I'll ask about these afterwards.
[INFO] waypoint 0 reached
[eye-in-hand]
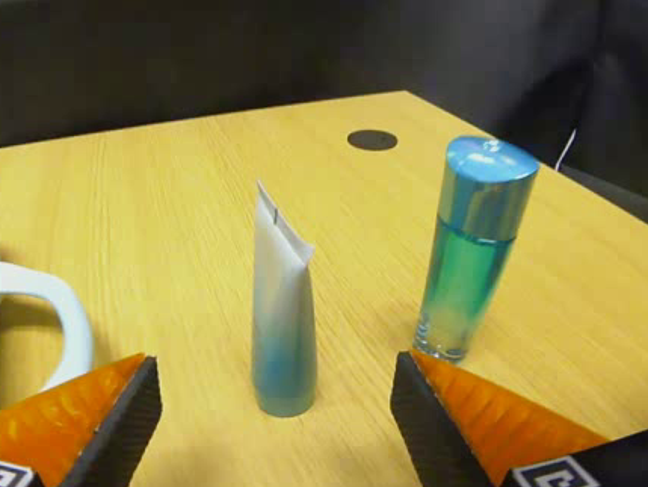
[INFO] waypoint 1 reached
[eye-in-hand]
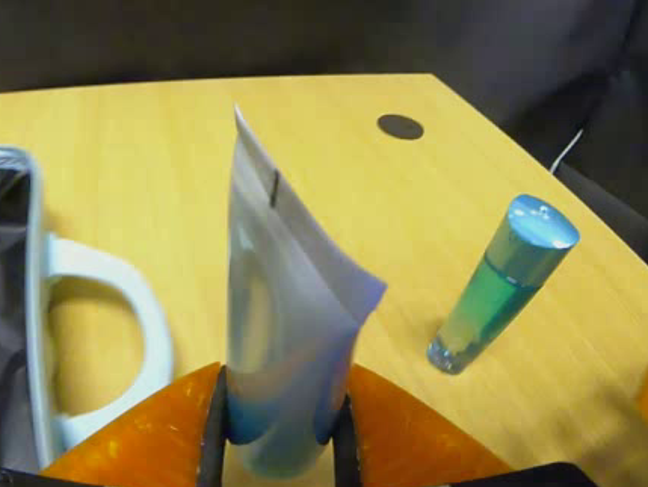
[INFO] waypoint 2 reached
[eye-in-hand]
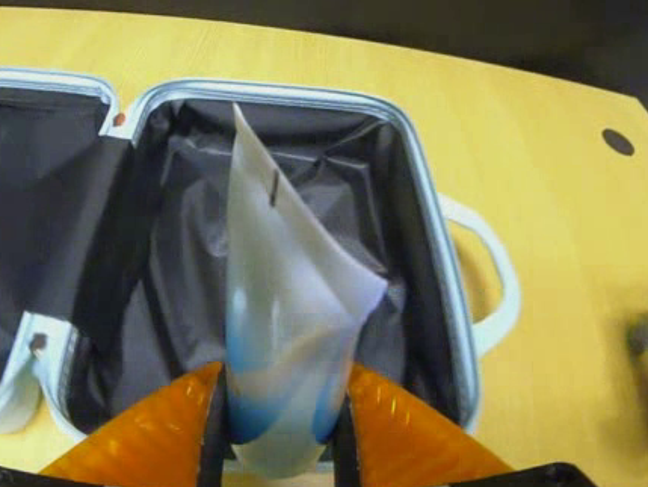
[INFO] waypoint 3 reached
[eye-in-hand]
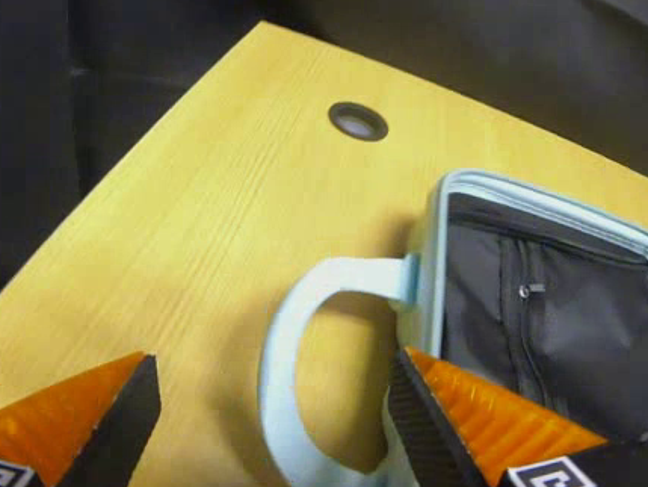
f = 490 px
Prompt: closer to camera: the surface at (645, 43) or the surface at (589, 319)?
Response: the surface at (589, 319)

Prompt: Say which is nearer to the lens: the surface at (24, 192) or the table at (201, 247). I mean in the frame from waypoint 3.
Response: the table at (201, 247)

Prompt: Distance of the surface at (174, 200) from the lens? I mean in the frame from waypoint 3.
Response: approximately 256 millimeters

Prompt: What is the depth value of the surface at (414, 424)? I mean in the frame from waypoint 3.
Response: approximately 128 millimeters

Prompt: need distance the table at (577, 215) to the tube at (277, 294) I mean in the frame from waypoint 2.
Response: approximately 426 millimeters

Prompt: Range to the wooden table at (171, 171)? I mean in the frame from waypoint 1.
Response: approximately 387 millimeters

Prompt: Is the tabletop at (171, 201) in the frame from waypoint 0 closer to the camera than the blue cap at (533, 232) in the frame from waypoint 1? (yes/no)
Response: no

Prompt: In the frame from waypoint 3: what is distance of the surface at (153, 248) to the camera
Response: approximately 232 millimeters

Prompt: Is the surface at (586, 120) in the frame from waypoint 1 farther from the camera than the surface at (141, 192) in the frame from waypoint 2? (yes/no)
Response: yes

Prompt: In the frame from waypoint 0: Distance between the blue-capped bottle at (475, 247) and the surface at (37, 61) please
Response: approximately 472 millimeters

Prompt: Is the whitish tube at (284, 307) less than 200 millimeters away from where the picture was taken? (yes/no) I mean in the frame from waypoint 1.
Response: yes

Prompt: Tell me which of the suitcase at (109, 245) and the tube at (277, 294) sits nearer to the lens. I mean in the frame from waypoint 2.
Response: the tube

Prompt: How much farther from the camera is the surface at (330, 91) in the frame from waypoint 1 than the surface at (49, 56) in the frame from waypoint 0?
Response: 125 millimeters

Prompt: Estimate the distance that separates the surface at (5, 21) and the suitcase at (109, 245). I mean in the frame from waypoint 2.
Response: approximately 468 millimeters

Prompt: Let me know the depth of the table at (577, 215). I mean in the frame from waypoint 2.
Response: approximately 434 millimeters

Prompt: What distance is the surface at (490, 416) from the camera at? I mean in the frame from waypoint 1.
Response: approximately 266 millimeters

